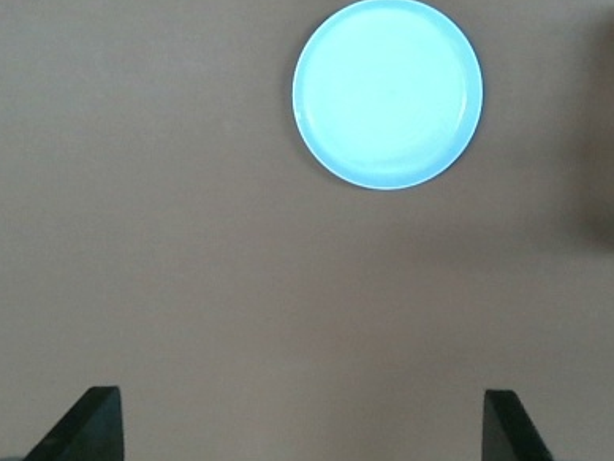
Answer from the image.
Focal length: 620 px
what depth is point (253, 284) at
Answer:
About 25.7in
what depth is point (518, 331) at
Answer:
About 25.9in
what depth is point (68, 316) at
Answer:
About 26.2in
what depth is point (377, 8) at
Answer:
About 22.7in
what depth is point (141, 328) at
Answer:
About 26.3in
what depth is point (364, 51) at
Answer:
About 23.3in
